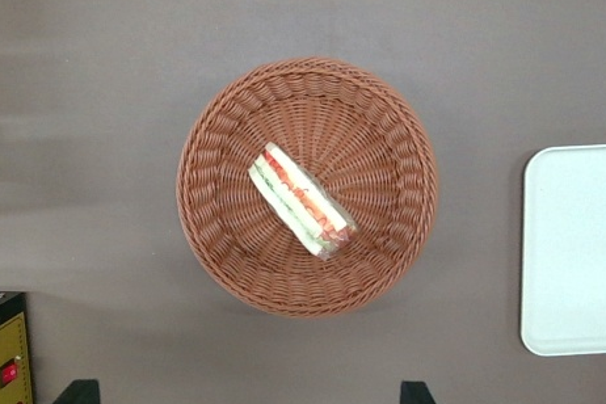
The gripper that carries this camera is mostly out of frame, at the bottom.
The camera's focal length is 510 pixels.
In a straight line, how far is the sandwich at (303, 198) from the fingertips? 37.8 cm
